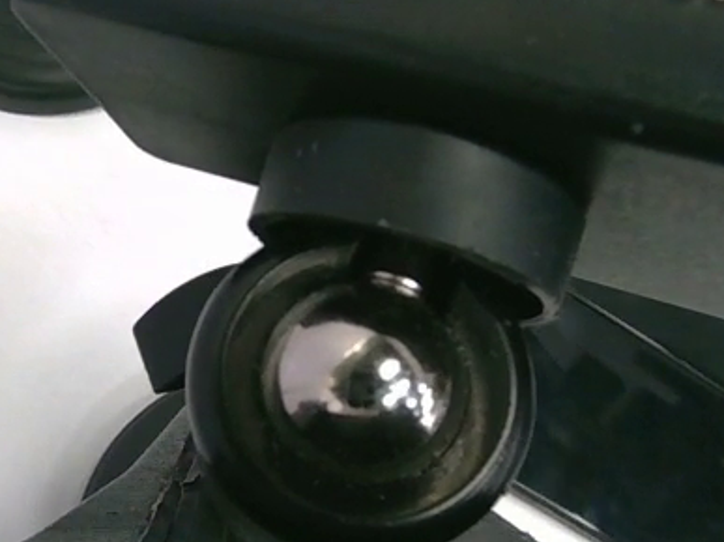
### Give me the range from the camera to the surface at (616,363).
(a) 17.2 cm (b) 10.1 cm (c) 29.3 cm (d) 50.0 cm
c

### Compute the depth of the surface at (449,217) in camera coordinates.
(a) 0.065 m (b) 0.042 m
a

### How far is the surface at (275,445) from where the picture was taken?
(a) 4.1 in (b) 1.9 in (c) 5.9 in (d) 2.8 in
d

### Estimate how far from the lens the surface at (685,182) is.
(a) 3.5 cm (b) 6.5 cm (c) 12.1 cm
b

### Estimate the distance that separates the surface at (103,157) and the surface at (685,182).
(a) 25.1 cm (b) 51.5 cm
a

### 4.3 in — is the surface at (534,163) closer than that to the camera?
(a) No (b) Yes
b

